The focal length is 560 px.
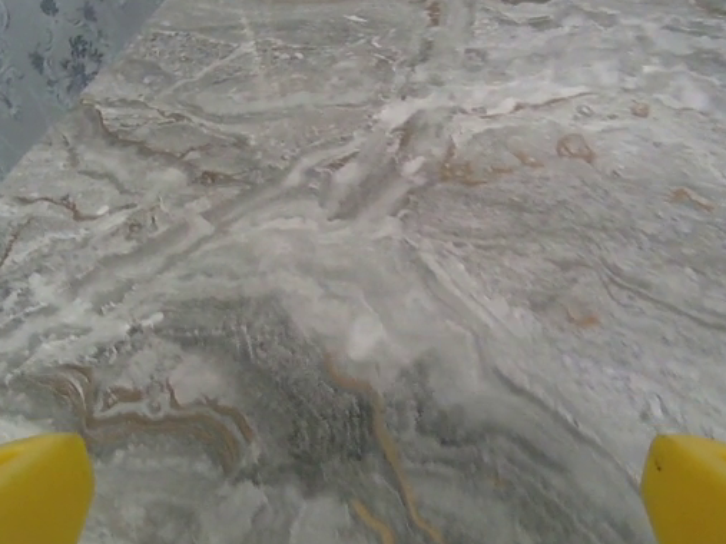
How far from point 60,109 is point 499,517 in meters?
0.33

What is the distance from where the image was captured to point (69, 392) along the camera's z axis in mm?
177

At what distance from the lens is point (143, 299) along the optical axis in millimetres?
195

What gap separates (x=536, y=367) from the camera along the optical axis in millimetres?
163

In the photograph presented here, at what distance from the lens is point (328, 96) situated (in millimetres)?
248

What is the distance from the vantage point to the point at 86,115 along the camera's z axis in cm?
26.5

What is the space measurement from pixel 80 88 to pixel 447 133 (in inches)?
9.94

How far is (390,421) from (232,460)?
4.5 centimetres

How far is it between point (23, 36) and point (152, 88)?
3.93 inches

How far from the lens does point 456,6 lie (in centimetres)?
27.8

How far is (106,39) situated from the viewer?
36.0cm

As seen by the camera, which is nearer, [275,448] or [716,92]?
[275,448]

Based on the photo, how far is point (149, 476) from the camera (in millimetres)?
158

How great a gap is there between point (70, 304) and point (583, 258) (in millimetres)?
177

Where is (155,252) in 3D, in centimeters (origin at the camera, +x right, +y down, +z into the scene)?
(-7.7, -0.7, 20.7)

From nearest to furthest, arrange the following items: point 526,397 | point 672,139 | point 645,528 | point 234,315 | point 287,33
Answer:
1. point 645,528
2. point 526,397
3. point 234,315
4. point 672,139
5. point 287,33

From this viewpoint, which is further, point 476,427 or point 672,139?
point 672,139

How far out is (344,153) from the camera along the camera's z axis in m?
0.23

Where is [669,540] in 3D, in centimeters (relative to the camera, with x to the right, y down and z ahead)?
(4.7, 4.2, 8.8)

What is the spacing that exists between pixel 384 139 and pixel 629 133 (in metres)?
0.09

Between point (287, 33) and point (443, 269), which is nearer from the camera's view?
point (443, 269)

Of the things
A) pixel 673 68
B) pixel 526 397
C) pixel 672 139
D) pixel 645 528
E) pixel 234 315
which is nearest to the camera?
pixel 645 528

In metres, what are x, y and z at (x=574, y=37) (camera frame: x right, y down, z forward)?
(0.096, -0.106, 0.250)
